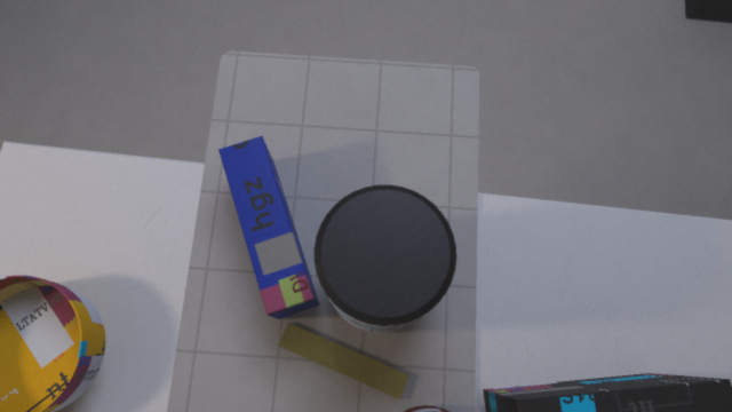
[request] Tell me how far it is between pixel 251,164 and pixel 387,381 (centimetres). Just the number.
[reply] 16.9
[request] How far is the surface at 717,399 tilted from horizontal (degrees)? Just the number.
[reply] 0
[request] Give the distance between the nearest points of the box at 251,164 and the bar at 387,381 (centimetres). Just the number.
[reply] 0.4
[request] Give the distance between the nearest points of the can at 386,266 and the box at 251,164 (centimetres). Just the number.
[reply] 0.8
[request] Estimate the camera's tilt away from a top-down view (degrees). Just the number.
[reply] 15
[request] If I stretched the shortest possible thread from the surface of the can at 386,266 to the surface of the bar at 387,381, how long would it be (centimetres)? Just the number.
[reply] 1.5
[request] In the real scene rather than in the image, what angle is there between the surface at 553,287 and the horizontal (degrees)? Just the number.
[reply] 0
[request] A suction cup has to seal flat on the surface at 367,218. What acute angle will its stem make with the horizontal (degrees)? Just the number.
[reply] 90
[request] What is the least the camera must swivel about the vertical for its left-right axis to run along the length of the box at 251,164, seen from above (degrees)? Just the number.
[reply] 71
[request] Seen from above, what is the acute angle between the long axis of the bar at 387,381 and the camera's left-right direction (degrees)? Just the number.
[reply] 23
